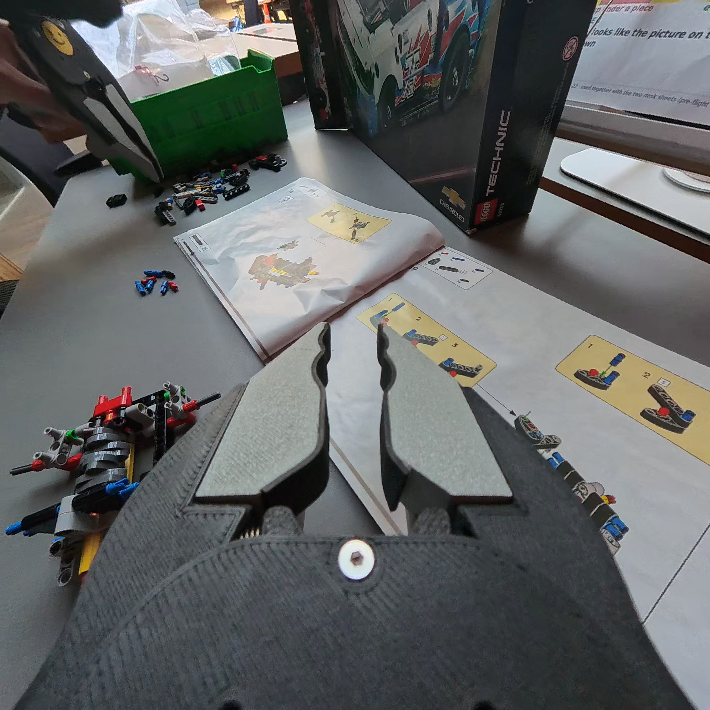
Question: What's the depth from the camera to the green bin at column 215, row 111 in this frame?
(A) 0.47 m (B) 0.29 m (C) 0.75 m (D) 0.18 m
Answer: (A) 0.47 m

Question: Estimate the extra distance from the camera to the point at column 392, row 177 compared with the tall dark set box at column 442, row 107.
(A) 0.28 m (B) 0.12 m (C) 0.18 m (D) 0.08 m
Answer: (B) 0.12 m

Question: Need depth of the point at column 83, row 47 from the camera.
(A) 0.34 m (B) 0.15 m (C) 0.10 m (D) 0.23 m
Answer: (A) 0.34 m

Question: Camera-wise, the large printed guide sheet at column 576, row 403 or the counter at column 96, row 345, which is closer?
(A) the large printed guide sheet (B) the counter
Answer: (A) the large printed guide sheet

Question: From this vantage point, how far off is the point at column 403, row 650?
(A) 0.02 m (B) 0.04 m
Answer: (B) 0.04 m

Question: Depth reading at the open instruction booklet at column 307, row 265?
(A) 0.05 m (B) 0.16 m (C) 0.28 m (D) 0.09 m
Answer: (C) 0.28 m

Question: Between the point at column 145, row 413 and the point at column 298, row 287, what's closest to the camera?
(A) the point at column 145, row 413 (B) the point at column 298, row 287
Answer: (A) the point at column 145, row 413

